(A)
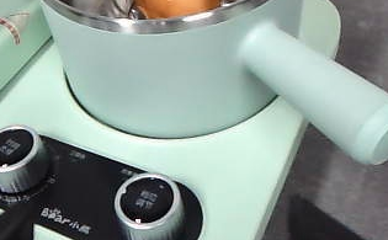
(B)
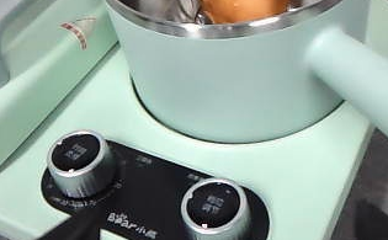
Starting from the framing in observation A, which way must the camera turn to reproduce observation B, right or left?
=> Left
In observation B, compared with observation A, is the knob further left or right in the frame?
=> Right
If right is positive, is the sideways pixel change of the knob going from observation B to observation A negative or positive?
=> Negative
